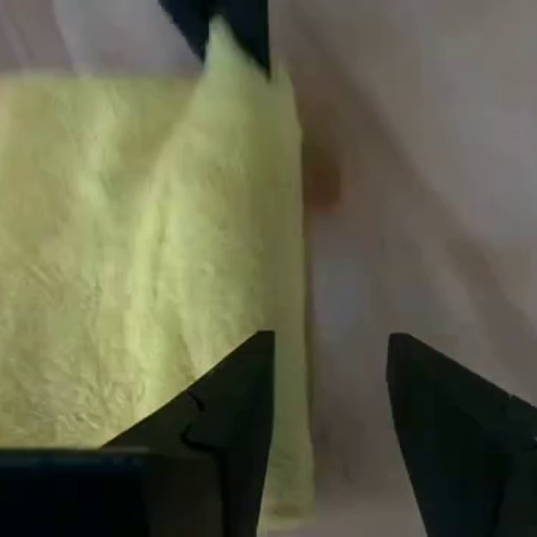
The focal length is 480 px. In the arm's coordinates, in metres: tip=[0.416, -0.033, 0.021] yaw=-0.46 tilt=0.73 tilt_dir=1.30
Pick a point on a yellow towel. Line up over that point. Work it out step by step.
Yellow towel: at (124, 267)
Spot straight below the gripper: (350, 377)
Error right in the image ≈ -0.068 m
Error up in the image ≈ 0.034 m
Image right, in the arm's axes = (cos(yaw), sin(yaw)) = (cos(-0.46), sin(-0.46)) = (0.896, -0.444)
Image up, in the arm's axes = (-sin(yaw), cos(yaw)) = (0.444, 0.896)
Move = error right · image right + error up · image up = -0.068 · (0.896, -0.444) + 0.034 · (0.444, 0.896) = (-0.046, 0.061) m
Goal = tip + move = (0.416, -0.033) + (-0.046, 0.061) = (0.370, 0.028) m
Length of the move = √((-0.046)² + 0.061²) = 0.076 m
Lined up already (within 0.02 m)? 0.076 ≥ 0.02, so no
